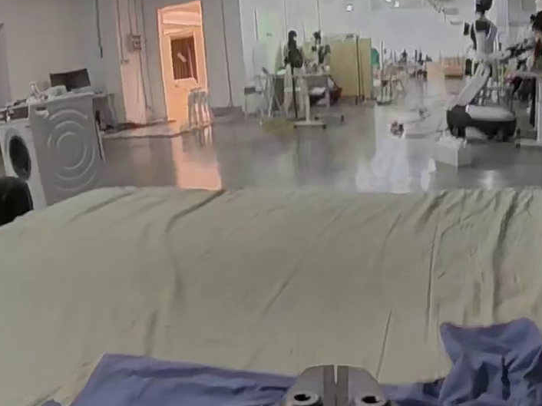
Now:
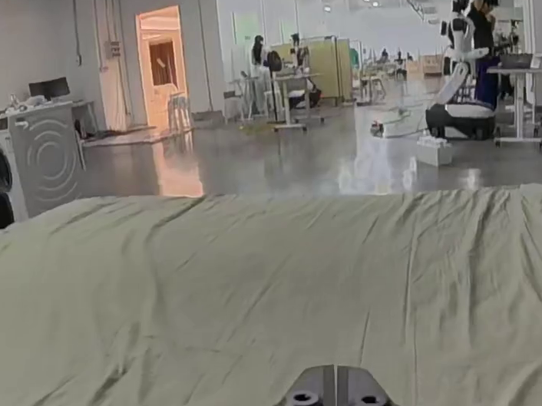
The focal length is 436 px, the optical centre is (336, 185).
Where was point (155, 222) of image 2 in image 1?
[174, 213]
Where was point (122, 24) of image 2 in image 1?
[144, 17]
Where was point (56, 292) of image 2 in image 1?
[73, 279]
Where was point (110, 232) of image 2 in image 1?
[129, 222]
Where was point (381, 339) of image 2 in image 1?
[404, 336]
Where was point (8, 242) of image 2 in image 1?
[25, 229]
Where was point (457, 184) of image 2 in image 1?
[478, 185]
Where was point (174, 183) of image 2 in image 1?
[193, 176]
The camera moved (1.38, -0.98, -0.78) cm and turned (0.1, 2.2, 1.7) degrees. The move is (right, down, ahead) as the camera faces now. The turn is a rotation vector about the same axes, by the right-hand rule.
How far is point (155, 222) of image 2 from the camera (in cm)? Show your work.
Match in image 1: (174, 213)
Lens distortion: too large to triangulate
Depth by eye ≈ 117.9 cm
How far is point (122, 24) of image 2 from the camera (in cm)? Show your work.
Match in image 1: (144, 17)
Lens distortion: too large to triangulate
Depth by eye ≈ 687.4 cm
